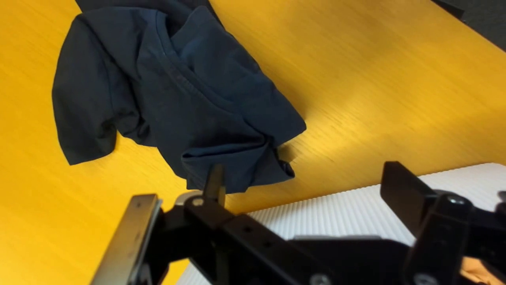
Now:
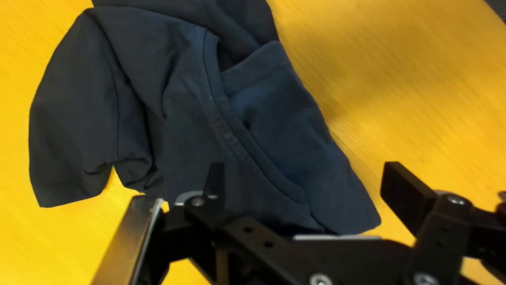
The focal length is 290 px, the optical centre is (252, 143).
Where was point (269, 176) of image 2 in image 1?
[213, 101]
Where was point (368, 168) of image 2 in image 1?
[300, 92]
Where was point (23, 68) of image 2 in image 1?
[44, 71]
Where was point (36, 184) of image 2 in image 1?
[64, 147]
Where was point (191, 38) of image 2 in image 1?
[147, 19]
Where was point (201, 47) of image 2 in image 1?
[154, 23]
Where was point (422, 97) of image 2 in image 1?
[326, 29]
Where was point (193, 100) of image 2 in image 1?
[154, 60]
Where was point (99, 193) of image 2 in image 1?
[111, 152]
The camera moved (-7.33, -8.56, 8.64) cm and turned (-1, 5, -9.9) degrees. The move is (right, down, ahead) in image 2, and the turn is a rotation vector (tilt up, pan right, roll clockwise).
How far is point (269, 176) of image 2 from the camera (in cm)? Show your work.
In image 1: (213, 101)
Lens distortion: small
Without the rotation = (213, 101) rotated by (1, -5, 9.9) degrees = (195, 87)
Disparity in y = 87 − 176 = -89 px
Pixels from centre = 87 − 143 = -56 px
Depth = (focal length × move down − pixels from centre × move ahead) ÷ disparity = (290 × (-8.56) − (-56) × 8.64) ÷ (-89) = (-2482.4 − (-483.84)) ÷ (-89) = -1998.56 ÷ (-89) = 22.5 cm
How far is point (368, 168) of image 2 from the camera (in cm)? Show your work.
In image 1: (300, 92)
Lens distortion: small
Without the rotation = (300, 92) rotated by (1, -5, 9.9) degrees = (283, 94)
Disparity in x = 283 − 368 = -85 px
Pixels from centre = 283 − 252 = 31 px
Depth = (focal length × move right − pixels from centre × move ahead) ÷ disparity = (290 × (-7.33) − 31 × 8.64) ÷ (-85) = (-2125.7 − 267.84) ÷ (-85) = -2393.54 ÷ (-85) = 28.2 cm
